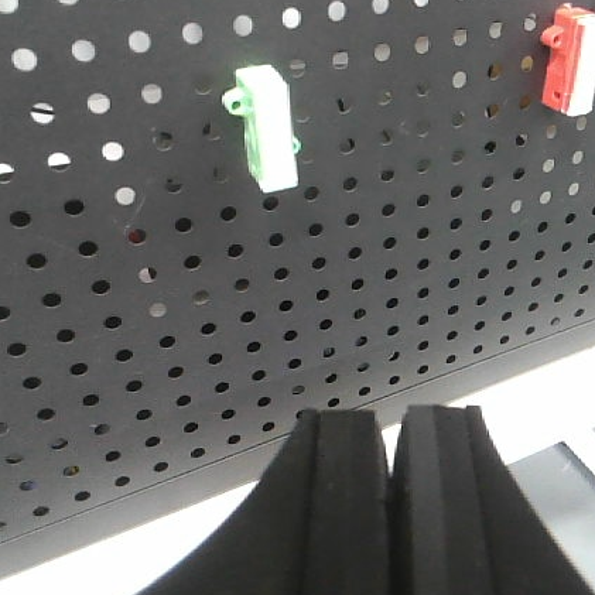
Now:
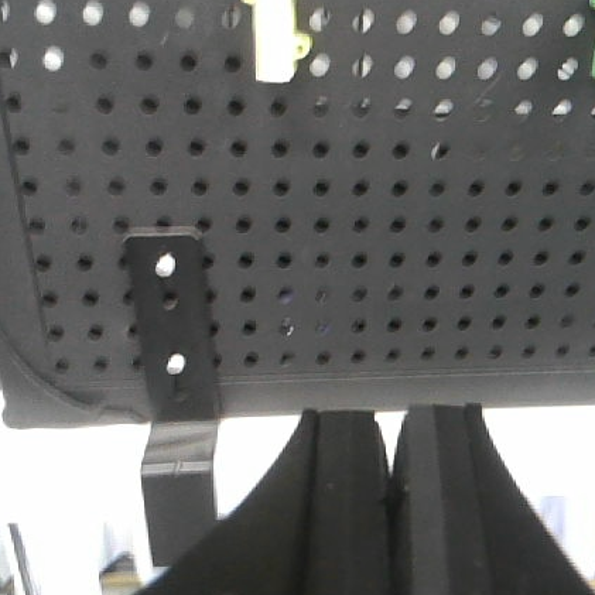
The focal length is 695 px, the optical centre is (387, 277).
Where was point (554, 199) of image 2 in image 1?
[249, 294]
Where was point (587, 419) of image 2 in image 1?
hidden
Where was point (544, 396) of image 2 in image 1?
hidden
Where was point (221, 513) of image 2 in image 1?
out of view
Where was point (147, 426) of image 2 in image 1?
out of view
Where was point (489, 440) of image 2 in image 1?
on the gripper
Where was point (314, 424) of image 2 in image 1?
on the gripper
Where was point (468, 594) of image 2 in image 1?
on the gripper
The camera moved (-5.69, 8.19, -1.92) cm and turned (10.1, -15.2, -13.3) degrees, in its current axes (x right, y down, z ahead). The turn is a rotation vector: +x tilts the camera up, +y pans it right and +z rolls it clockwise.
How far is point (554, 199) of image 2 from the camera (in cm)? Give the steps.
Same point in image 1: (249, 294)
Lens distortion: small
Without the rotation = (249, 294) rotated by (-10.1, 15.2, 13.3) degrees = (419, 406)
Parallax in y = 406 − 199 = 207 px
Pixels from centre = 406 − 277 = 129 px
Depth = (focal length × move down − pixels from centre × move ahead) ÷ parallax = (695 × 8.19 − 129 × (-1.92)) ÷ 207 = (5692.05 − (-247.68)) ÷ 207 = 5939.73 ÷ 207 = 28.7 cm
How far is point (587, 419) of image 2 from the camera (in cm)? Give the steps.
Same point in image 1: hidden, so can't triangulate
Estimated depth ≈ 32.9 cm
